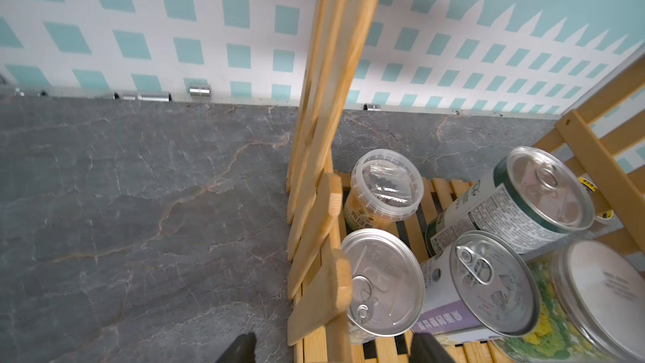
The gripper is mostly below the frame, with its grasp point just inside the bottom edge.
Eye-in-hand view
How far is the green-labelled pull-tab tin at pixel (549, 189) beyond where the jaws currently end, along the gripper axis (cm)?
12.3 cm

Gripper-to-green-labelled pull-tab tin at pixel (549, 189) alignment offset, please. (Unit: cm)
17.7 cm right; 1.0 cm up

Is the pointing axis of your fingers within 2.6 cm of the plain silver pull-tab tin at pixel (385, 281)?
no

Given the gripper's current pointing direction, how far ahead of the fingertips is the plain silver pull-tab tin at pixel (385, 281) (cm)?
8.0 cm

How far must the jaws travel forward to reach the level of the purple-labelled pull-tab tin at pixel (497, 281) (cm)?
8.4 cm

Relative to the hand, does the purple-labelled pull-tab tin at pixel (497, 281) fall on the left or right?
right

